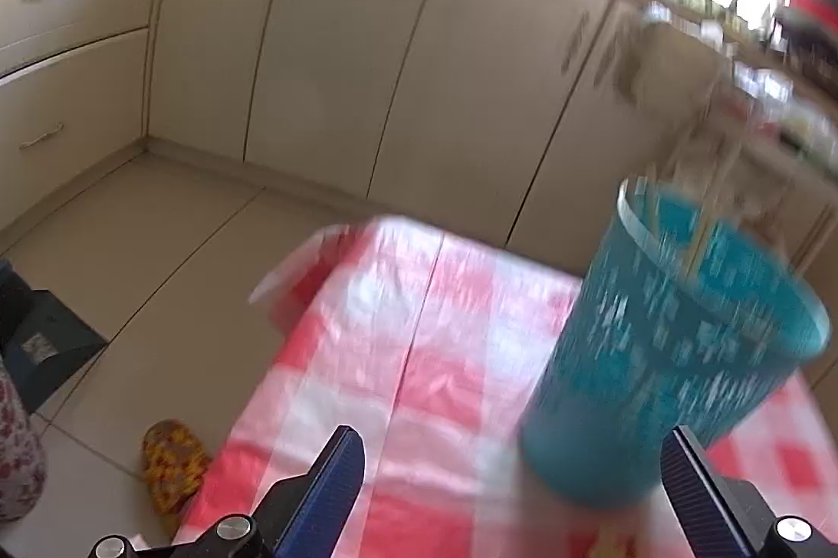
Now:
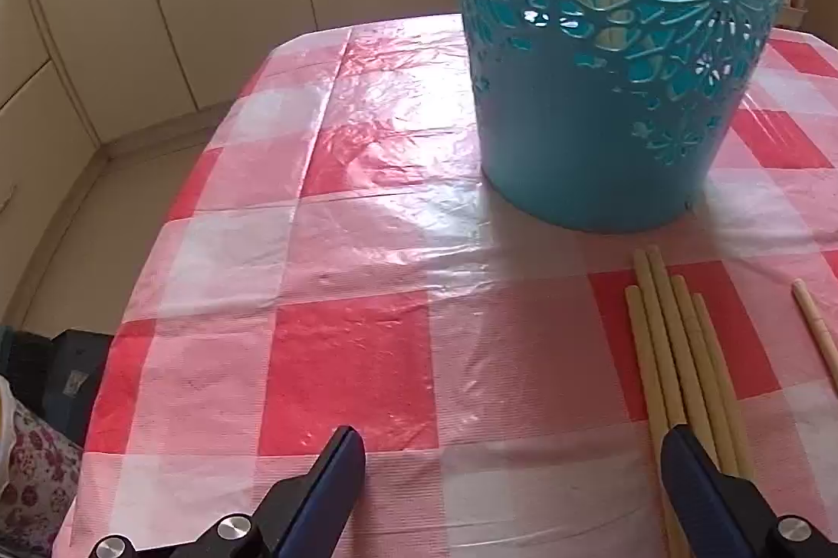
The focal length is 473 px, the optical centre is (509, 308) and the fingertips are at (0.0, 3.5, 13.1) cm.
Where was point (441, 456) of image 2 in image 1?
out of view
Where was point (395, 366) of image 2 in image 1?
[446, 557]
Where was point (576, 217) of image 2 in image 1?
[571, 495]
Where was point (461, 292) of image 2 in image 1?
[492, 522]
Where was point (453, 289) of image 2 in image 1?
[488, 518]
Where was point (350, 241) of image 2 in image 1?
[427, 459]
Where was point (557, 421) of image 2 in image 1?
out of view
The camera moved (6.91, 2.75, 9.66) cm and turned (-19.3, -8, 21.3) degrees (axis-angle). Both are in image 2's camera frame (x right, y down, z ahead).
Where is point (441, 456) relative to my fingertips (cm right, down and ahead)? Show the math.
Same point in image 1: out of view, so can't triangulate
Depth by eye ≈ 12.6 cm
Right of the camera ≈ -1.9 cm
Down from the camera ≈ 4.1 cm
From the fingertips = (right, down, depth) - fingertips = (-1.9, 4.1, 12.6) - (0.0, 3.5, 13.1) = (-1.9, 0.6, -0.5) cm
Between the fingers? yes
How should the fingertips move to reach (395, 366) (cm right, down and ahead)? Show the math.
Same point in image 1: (446, 557)
Lens distortion: large, but it has little effect on this depth
Corrected for the turn = (446, 557) rotated by (19.3, 8, -21.3) degrees = (572, 375)
Parallax in x = 572 - 395 = 177 px
Pixels from centre = 572 - 509 = 63 px
Depth = (focal length * move right - pixels from centre * move ahead) / parallax = (473 * 6.91 - 63 * 9.66) / 177 = (3268.43 - 608.58) / 177 = 2659.85 / 177 = 15.0 cm
Right of the camera = (x - centre x) * depth / focal length = (395 - 509) * 15.0 / 473 = -3.6 cm
Down from the camera = (y - centre y) * depth / focal length = (366 - 308) * 15.0 / 473 = 1.8 cm
From the fingertips = (right, down, depth) - fingertips = (-3.6, 1.8, 15.0) - (0.0, 3.5, 13.1) = (-3.6, -1.7, 1.9) cm
Between the fingers? no
